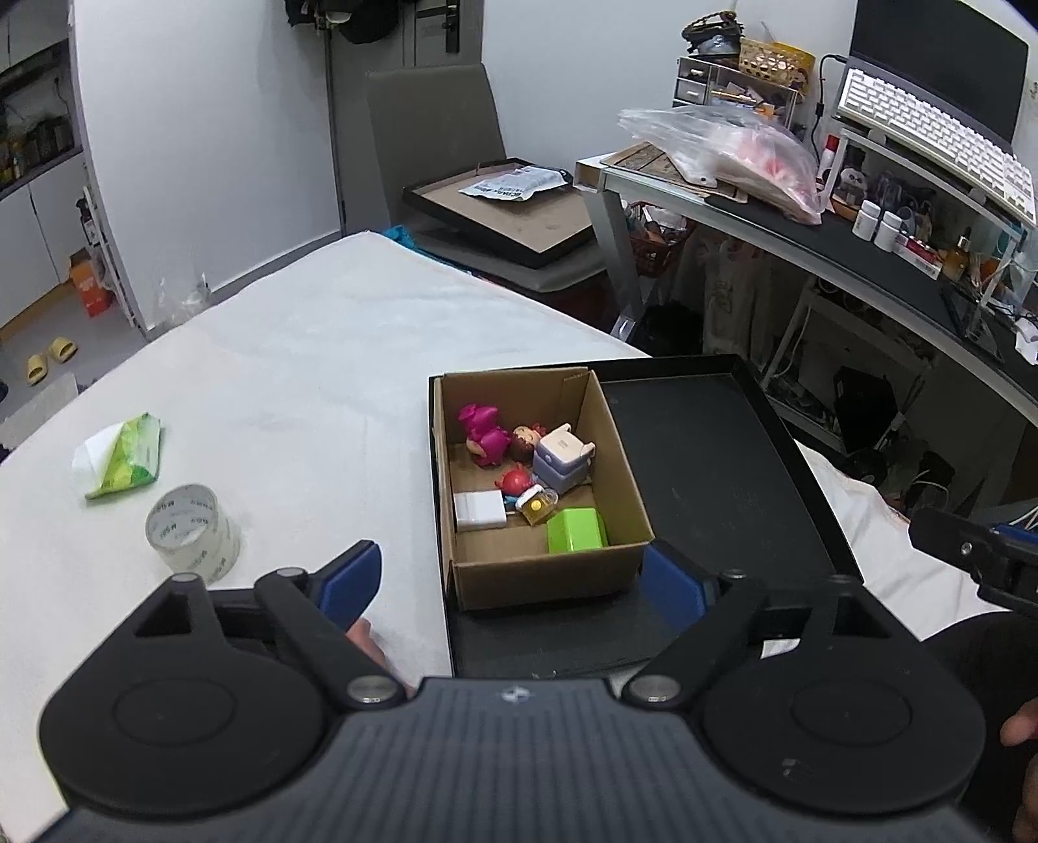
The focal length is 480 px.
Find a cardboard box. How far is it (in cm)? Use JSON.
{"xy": [623, 558], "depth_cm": 33.9}
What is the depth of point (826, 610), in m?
0.074
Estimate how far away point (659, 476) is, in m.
0.490
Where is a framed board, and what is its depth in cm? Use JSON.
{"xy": [505, 214], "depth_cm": 91.2}
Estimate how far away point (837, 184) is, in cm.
55.2
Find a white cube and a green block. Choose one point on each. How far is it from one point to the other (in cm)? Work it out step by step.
White cube: pixel (479, 511), depth ≈ 42.7 cm
Green block: pixel (577, 530), depth ≈ 38.0 cm
Difference across the image ≈ 8.2 cm
Depth difference = 42.7 − 38.0 = 4.7 cm
Total distance = √(difference across the image² + depth difference²) = √(8.2² + 4.7²) = 9.5 cm
